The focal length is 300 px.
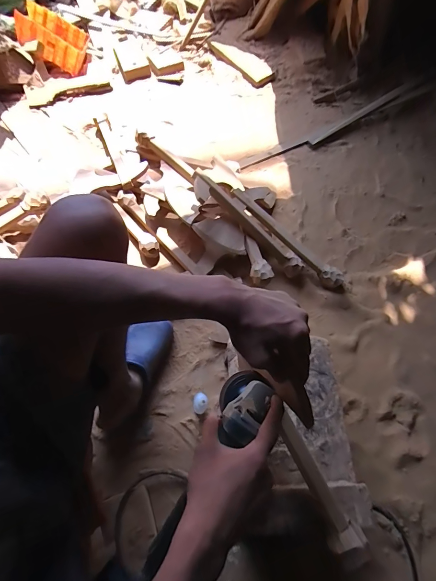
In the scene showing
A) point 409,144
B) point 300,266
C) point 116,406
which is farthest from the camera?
point 409,144

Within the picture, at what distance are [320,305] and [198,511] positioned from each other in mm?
624

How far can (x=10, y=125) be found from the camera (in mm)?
1061

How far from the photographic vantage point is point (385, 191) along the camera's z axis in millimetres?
945

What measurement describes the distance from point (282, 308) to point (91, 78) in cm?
124.5

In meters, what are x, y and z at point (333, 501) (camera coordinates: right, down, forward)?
(0.180, 0.329, 0.473)

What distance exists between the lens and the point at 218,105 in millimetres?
1067

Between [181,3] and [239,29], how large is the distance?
1.325 ft

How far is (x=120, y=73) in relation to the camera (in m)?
1.185

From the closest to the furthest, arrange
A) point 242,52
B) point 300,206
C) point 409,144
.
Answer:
1. point 300,206
2. point 409,144
3. point 242,52

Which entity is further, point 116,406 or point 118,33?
point 118,33

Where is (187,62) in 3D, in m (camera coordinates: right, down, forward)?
(-0.119, -0.881, 1.172)

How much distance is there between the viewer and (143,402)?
0.708 m

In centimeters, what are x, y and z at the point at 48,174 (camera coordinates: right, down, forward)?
(-57.3, -39.0, 102.3)

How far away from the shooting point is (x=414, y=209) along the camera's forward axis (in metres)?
0.925

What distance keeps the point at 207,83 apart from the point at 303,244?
0.733 meters

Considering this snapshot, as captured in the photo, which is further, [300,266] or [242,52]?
[242,52]

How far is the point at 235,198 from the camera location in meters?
0.827

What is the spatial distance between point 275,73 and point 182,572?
4.520ft

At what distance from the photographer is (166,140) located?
1.042 meters

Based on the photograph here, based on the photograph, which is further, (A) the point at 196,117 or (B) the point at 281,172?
(A) the point at 196,117

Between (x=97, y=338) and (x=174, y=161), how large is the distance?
2.261ft

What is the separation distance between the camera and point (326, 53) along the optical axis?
1.140 metres
